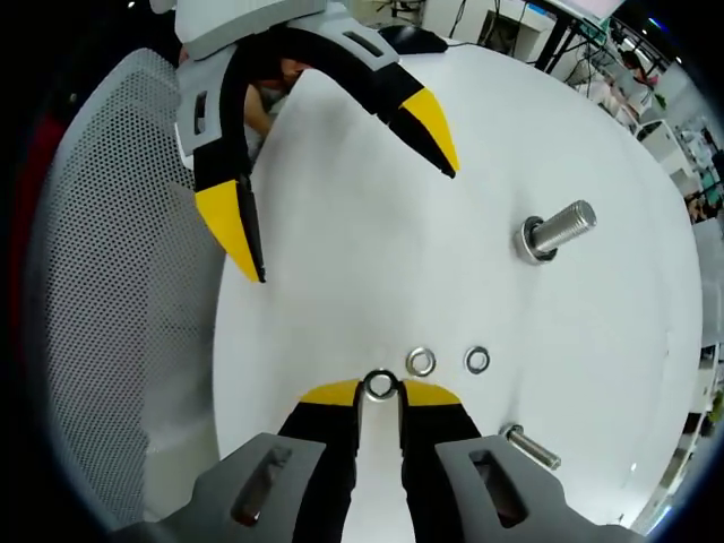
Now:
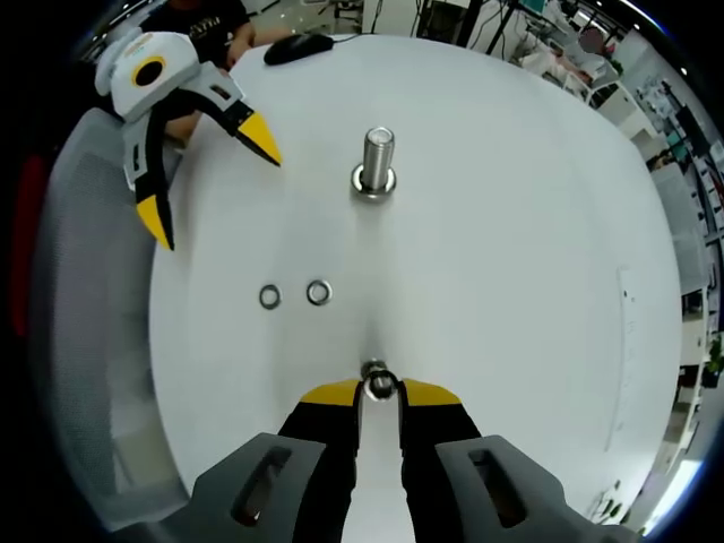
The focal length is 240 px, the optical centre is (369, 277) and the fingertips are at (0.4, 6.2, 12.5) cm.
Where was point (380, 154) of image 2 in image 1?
[575, 228]
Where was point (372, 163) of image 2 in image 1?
[553, 229]
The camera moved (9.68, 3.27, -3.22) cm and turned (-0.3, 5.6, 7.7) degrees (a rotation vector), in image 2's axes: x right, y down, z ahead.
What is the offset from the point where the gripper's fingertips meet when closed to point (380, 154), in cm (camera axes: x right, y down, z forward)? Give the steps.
In image 1: (575, 228)
Lens distortion: too large to triangulate
Depth ≈ 13.5 cm
Right of the camera ≈ 0.7 cm
Down from the camera ≈ -7.6 cm
Offset = (right, down, depth) - fingertips = (0.7, -7.6, 13.5) - (0.4, 6.2, 12.5) = (0.3, -13.8, 1.0) cm
Would closing now pinch that exact spot? no
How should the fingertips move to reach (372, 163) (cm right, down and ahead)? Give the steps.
In image 1: (553, 229)
Lens distortion: too large to triangulate
Depth ≈ 14.7 cm
Right of the camera ≈ 0.2 cm
Down from the camera ≈ -7.6 cm
Offset = (right, down, depth) - fingertips = (0.2, -7.6, 14.7) - (0.4, 6.2, 12.5) = (-0.2, -13.8, 2.2) cm
Would closing now pinch that exact spot? no
